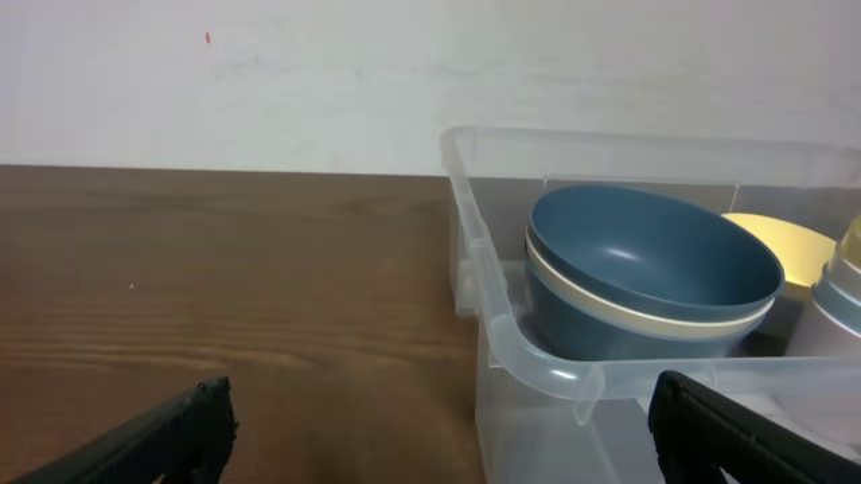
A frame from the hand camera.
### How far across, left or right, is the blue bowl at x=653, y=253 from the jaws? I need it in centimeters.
18.6 centimeters right

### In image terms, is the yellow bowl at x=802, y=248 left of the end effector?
no

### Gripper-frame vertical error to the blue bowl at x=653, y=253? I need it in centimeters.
9.7 centimeters down

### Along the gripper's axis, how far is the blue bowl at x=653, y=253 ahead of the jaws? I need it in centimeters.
about 25.6 centimeters

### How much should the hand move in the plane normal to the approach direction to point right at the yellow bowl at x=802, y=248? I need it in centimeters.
32.3 centimeters right; 9.8 centimeters down

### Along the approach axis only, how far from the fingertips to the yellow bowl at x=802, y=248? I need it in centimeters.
about 26.8 centimeters

